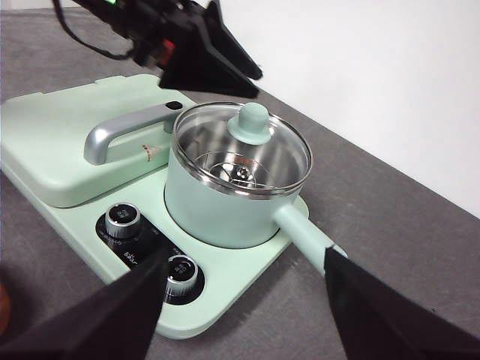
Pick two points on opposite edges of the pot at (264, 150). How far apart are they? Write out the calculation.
True size ≈ 16.3 cm
Edge pixels: (244, 247), (278, 117)
Size in the image = √((278 - 244)² + (247 - 117)²) = 134 px
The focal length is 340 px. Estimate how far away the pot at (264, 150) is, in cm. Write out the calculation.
Depth = focal length · true size / size in the image = 340 · 16.3 / 134 = 41.4 cm
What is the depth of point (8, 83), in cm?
57.9
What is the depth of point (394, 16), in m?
0.622
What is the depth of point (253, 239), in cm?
37.3
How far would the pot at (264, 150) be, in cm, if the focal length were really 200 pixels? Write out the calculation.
Depth = focal length · true size / size in the image = 200 · 16.3 / 134 = 24.3 cm
